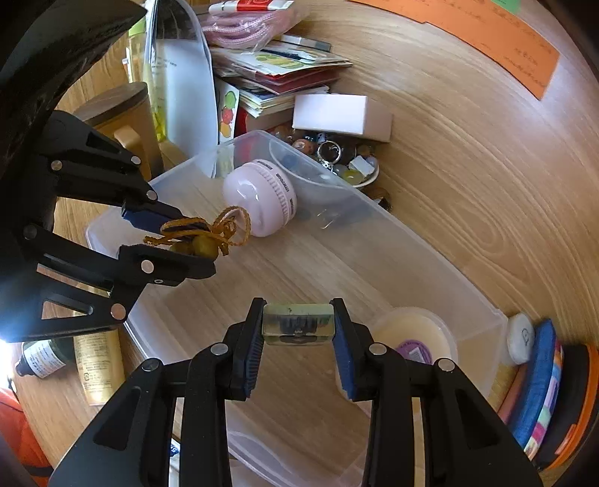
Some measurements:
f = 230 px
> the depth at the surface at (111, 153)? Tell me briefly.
93 mm from the camera.
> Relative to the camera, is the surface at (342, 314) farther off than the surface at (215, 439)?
yes
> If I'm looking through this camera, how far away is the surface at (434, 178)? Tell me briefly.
199 mm from the camera.
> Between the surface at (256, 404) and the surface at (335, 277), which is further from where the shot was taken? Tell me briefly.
I'd go with the surface at (335, 277).
